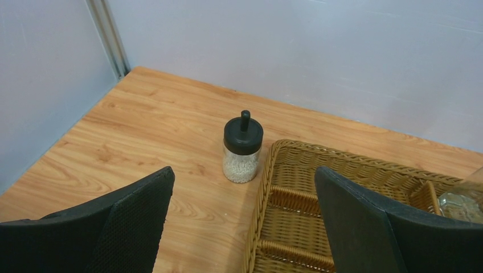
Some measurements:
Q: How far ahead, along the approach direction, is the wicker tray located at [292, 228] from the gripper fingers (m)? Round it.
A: Roughly 0.06 m.
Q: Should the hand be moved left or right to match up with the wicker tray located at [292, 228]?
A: Right!
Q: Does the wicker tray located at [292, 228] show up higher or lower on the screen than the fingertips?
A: The wicker tray located at [292, 228] is lower in the shot.
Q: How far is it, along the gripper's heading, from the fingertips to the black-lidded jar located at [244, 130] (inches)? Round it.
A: The black-lidded jar located at [244, 130]: 7 in.
